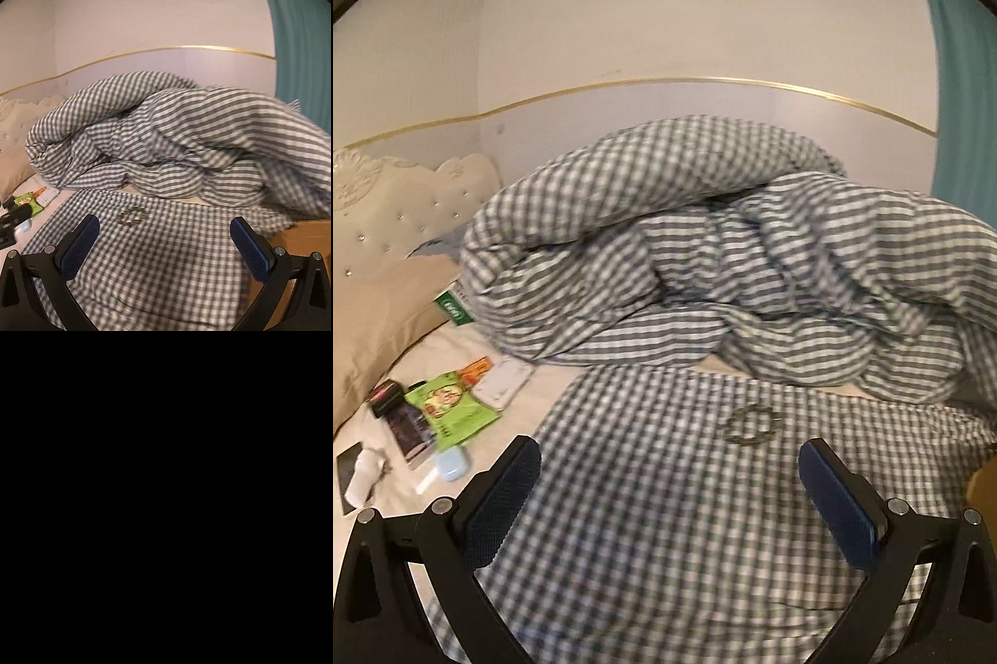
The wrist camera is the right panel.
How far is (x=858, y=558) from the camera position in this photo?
58 mm

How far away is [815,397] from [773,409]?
0.07m

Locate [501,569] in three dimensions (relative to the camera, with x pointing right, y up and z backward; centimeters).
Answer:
(-17.3, -24.2, -22.5)

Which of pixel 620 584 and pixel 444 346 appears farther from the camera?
pixel 444 346

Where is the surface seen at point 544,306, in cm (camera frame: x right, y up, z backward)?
(-16.6, 3.6, -41.3)

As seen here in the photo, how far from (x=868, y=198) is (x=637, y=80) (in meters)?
1.11

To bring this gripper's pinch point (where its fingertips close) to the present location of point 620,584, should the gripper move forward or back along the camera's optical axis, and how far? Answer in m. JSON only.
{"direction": "forward", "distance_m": 0.105}

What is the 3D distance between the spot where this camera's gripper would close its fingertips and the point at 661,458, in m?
0.27

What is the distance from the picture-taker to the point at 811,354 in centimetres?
43.9

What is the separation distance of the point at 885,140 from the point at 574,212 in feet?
4.07

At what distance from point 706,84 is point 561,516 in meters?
1.34

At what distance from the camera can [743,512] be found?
29.7cm

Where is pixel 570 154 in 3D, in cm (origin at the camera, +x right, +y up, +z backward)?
(-12.3, 23.3, -35.3)

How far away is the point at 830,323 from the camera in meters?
0.44

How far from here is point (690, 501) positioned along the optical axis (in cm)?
31.4

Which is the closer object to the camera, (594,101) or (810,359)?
(810,359)

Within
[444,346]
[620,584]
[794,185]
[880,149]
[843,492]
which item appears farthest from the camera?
[880,149]

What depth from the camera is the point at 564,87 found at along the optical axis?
1009 mm

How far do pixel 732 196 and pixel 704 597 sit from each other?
21.40 inches

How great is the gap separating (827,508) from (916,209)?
41.4 centimetres

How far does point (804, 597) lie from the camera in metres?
0.20

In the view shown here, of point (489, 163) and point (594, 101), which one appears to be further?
point (489, 163)

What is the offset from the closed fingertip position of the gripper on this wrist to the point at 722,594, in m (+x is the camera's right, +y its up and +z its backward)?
(0.053, -0.208, -0.093)

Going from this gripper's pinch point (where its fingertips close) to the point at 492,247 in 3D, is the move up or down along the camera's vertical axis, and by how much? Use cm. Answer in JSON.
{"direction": "up", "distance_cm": 14.9}

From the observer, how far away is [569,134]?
1.14m

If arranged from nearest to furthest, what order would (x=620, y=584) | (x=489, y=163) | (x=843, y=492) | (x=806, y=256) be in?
(x=843, y=492) → (x=620, y=584) → (x=806, y=256) → (x=489, y=163)

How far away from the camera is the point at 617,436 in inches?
15.45
